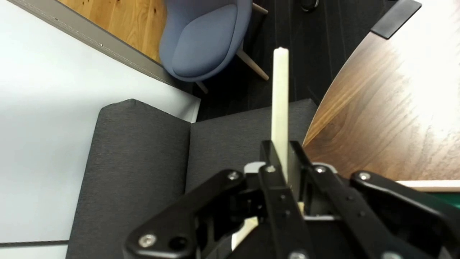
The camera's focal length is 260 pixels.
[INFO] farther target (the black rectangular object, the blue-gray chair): The blue-gray chair.
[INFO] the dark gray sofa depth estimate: 1149 mm.
